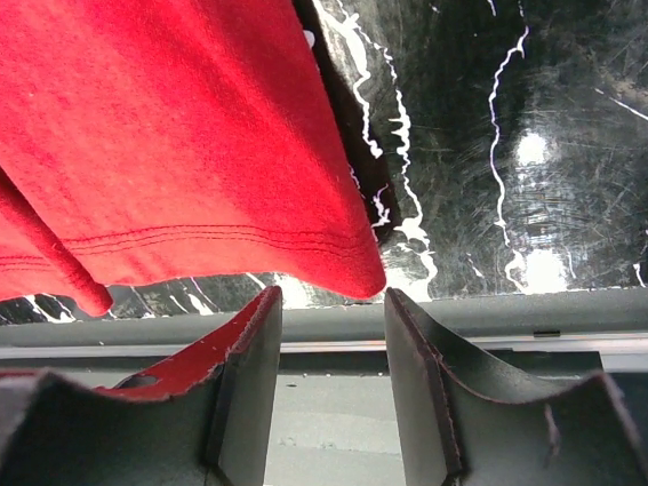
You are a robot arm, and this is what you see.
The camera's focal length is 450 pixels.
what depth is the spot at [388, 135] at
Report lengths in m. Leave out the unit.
0.136
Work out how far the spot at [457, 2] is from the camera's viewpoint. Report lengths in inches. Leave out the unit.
4.3
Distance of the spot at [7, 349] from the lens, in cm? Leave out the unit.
31.4
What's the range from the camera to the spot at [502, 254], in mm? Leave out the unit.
150
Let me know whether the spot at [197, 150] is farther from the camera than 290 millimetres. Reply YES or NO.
NO.
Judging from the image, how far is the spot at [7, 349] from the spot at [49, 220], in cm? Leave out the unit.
18.6
